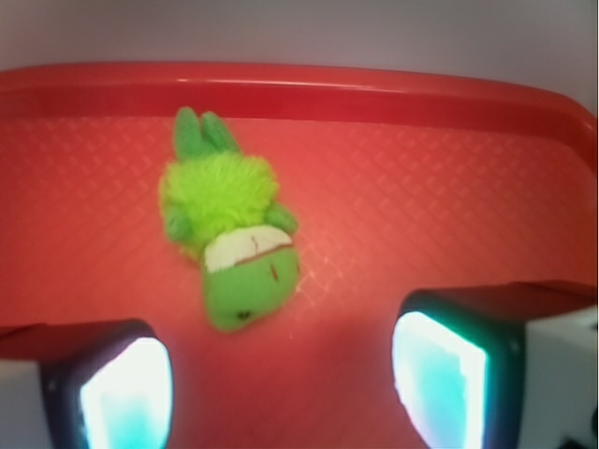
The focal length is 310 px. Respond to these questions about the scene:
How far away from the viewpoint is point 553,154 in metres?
0.146

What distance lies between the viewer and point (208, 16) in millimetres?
117

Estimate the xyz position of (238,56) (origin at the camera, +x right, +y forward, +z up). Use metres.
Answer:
(-0.021, 0.134, 0.077)

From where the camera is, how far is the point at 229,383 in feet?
0.371

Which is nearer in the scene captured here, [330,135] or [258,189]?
[258,189]

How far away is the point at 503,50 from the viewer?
0.410ft

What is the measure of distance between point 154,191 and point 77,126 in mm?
51

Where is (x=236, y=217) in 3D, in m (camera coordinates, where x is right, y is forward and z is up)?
(-0.015, 0.098, 0.004)

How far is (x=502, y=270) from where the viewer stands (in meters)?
0.130

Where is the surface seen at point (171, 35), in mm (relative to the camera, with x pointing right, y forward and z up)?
(-47, 124, 81)

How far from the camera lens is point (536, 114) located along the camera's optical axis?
0.141m

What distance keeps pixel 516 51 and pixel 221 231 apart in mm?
149

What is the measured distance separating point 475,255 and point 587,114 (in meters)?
0.105

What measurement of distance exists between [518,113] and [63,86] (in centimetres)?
21.4

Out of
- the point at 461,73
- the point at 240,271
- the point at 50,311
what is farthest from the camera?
the point at 461,73

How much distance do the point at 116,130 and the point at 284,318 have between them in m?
0.111

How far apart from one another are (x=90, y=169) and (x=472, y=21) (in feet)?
0.562

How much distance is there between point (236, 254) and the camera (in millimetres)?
93

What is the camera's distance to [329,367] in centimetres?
11.7

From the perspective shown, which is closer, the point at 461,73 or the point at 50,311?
the point at 50,311

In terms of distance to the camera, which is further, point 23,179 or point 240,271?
point 23,179

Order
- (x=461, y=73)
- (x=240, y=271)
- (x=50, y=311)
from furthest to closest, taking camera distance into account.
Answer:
(x=461, y=73), (x=50, y=311), (x=240, y=271)

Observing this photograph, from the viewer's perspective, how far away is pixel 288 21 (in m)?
0.119
